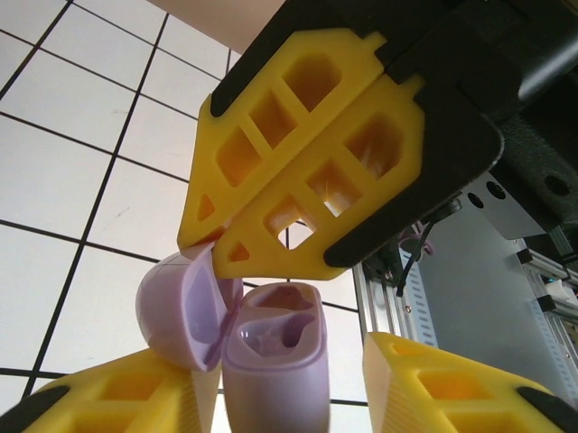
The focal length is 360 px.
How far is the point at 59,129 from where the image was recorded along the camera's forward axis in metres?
0.325

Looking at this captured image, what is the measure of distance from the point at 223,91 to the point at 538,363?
2.429 feet

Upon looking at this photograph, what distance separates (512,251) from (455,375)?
866 millimetres

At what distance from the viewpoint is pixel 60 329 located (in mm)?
248

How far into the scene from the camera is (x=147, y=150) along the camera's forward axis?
0.370m

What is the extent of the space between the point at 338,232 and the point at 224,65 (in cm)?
51.7

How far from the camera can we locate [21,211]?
0.272 m

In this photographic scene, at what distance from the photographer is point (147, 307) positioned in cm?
6.8

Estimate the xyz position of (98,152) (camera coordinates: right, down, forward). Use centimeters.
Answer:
(-17.8, -6.2, 33.6)

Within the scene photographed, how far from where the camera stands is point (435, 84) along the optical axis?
0.064 metres

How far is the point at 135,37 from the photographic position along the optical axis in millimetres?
446

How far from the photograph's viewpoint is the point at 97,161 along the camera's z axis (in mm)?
331

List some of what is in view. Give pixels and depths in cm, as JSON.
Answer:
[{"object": "lilac charging case", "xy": [275, 374], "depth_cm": 6.3}]

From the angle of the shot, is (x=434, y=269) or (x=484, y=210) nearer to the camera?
(x=484, y=210)

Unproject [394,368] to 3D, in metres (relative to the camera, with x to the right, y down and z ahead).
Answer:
(0.021, 0.030, 0.070)

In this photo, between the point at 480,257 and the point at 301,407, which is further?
the point at 480,257

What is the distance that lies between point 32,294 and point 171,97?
10.64 inches

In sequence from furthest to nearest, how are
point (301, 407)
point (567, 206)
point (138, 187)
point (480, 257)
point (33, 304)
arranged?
point (480, 257) → point (138, 187) → point (33, 304) → point (567, 206) → point (301, 407)
